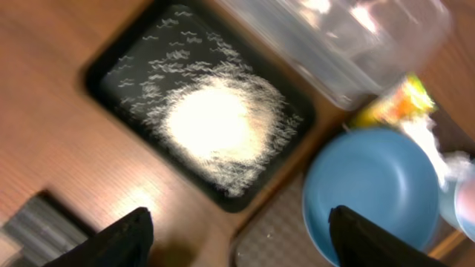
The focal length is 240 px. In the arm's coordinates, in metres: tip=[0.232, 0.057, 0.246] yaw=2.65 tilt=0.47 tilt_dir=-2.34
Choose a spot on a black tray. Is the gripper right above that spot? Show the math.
Black tray: at (122, 70)
Going straight down, the gripper lands at: (214, 157)
Offset right in the picture ≈ -0.125 m
Offset up in the picture ≈ 0.118 m
Picture right, in the arm's axes = (cos(yaw), sin(yaw)) = (cos(2.65), sin(2.65)) = (-0.882, 0.472)
Picture up, in the arm's axes = (-sin(yaw), cos(yaw)) = (-0.472, -0.882)
Move = offset right × picture right + offset up × picture up = -0.125 × (-0.882, 0.472) + 0.118 × (-0.472, -0.882) = (0.055, -0.163) m
Goal = tip + move = (0.232, 0.057) + (0.055, -0.163) = (0.287, -0.106) m
Distance to move = √(0.055² + (-0.163)²) = 0.172 m
Lined up (within 0.02 m)? 0.172 ≥ 0.02, so no
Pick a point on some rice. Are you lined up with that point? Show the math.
Rice: at (215, 127)
Going straight down, the gripper lands at: (214, 157)
Offset right in the picture ≈ 0.002 m
Offset up in the picture ≈ 0.043 m
Picture right, in the arm's axes = (cos(yaw), sin(yaw)) = (cos(2.65), sin(2.65)) = (-0.882, 0.472)
Picture up, in the arm's axes = (-sin(yaw), cos(yaw)) = (-0.472, -0.882)
Move = offset right × picture right + offset up × picture up = 0.002 × (-0.882, 0.472) + 0.043 × (-0.472, -0.882) = (-0.022, -0.037) m
Goal = tip + move = (0.232, 0.057) + (-0.022, -0.037) = (0.210, 0.020) m
Distance to move = √((-0.022)² + (-0.037)²) = 0.043 m
Lined up (within 0.02 m)? 0.043 ≥ 0.02, so no
